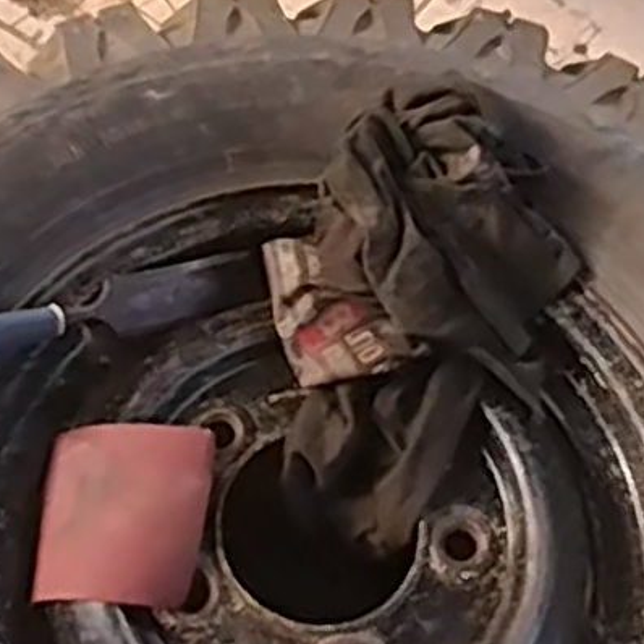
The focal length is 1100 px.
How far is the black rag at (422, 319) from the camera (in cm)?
66.3
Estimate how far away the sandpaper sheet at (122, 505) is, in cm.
62.1
